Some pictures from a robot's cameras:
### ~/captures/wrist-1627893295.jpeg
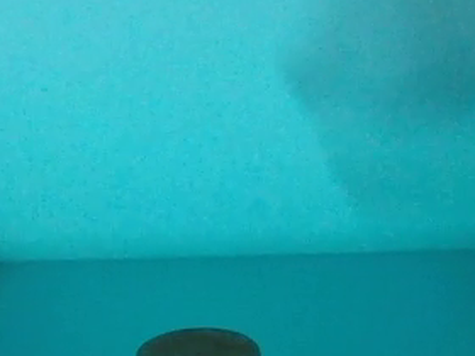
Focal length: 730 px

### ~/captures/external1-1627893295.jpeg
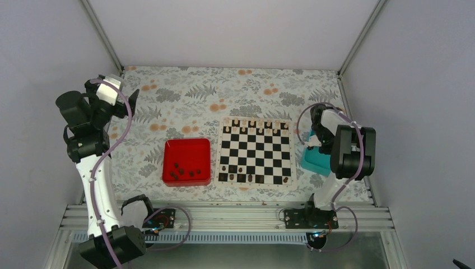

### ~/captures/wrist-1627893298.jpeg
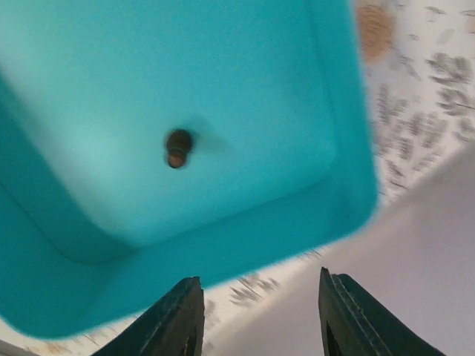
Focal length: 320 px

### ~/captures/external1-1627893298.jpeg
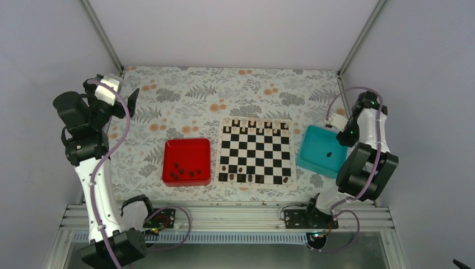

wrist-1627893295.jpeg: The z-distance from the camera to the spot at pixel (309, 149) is 12.2 centimetres.
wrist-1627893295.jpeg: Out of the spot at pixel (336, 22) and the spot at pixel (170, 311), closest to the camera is the spot at pixel (336, 22).
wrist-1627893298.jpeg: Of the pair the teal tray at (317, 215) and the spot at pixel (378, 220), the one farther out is the spot at pixel (378, 220).
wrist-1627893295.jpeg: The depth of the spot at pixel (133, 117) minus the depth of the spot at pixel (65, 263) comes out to -3.8 centimetres.
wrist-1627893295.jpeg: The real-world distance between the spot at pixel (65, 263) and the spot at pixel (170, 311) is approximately 2.5 centimetres.
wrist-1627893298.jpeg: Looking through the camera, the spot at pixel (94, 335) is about 24.8 centimetres away.
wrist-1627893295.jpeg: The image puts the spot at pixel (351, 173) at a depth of 12.9 centimetres.
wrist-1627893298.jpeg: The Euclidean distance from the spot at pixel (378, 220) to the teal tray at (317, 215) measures 7.8 centimetres.
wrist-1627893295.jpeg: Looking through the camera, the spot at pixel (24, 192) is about 12.9 centimetres away.
